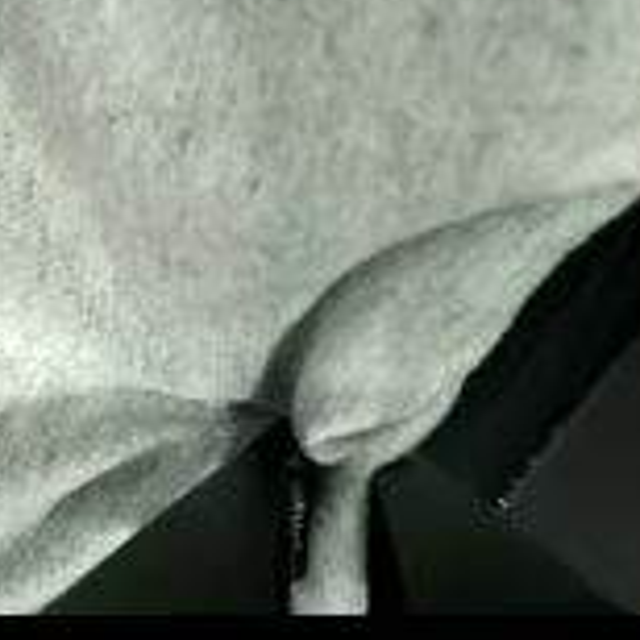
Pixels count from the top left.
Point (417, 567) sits 13.7 cm from the camera.
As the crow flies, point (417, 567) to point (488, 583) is 1.2 cm.
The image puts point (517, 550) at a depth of 13.4 cm.
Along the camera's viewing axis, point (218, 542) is 13.7 cm out.
